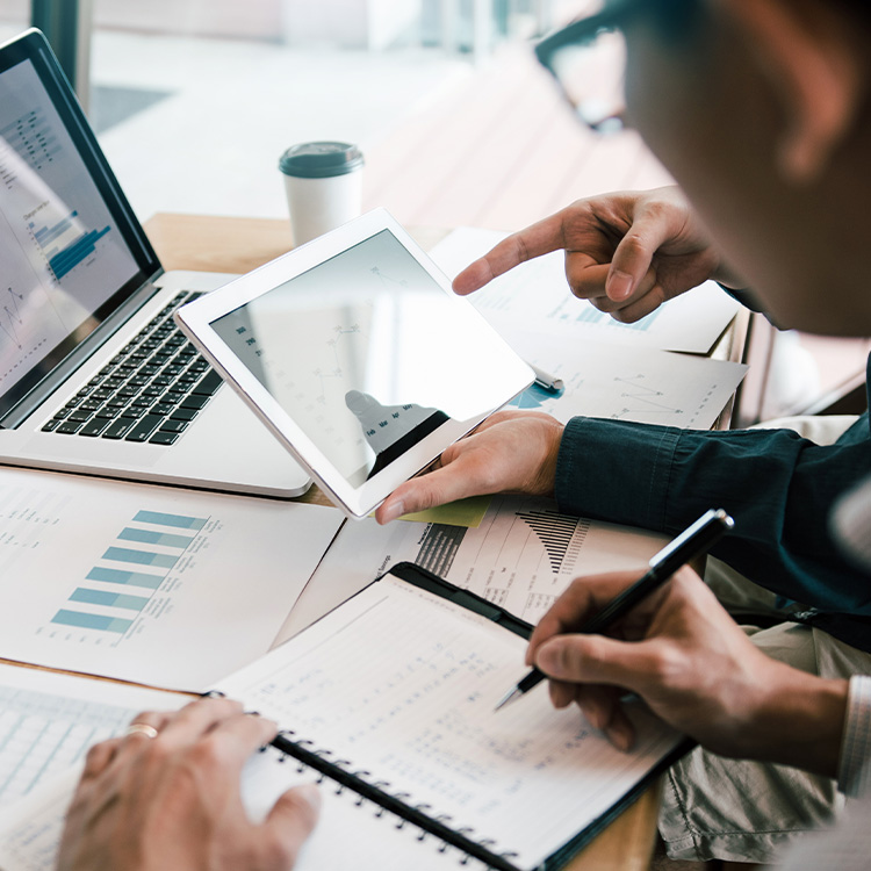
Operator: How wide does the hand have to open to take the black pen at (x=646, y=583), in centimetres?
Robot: 0.9 centimetres
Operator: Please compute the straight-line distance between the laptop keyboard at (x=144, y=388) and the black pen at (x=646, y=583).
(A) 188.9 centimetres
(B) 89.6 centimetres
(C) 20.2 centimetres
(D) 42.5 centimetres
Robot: (D) 42.5 centimetres
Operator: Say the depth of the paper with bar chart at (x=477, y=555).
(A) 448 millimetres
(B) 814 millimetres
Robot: (B) 814 millimetres
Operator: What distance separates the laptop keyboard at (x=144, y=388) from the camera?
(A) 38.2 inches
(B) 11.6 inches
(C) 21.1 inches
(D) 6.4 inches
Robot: (A) 38.2 inches
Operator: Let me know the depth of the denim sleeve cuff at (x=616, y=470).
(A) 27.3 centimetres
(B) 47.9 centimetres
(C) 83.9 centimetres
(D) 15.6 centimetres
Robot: (C) 83.9 centimetres
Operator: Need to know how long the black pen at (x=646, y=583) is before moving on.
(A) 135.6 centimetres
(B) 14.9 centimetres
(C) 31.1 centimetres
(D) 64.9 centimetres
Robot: (B) 14.9 centimetres
